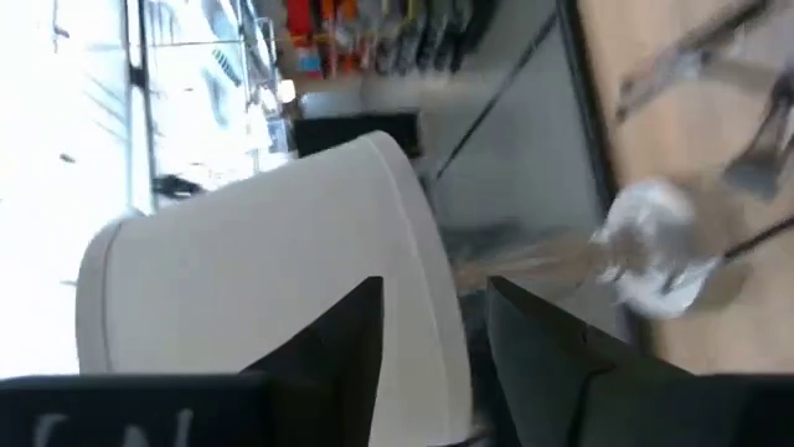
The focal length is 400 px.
Q1. Tell me the sideways offset of the white-shaded lamp at (x=274, y=273) relative to the end effector.
A. right 8.4 centimetres B. left 8.4 centimetres
A1. B

Q2. Would the white-shaded lamp at (x=274, y=273) remain out ahead of the end effector after it moves 6.3 centimetres forward?
A. No B. Yes
A2. B

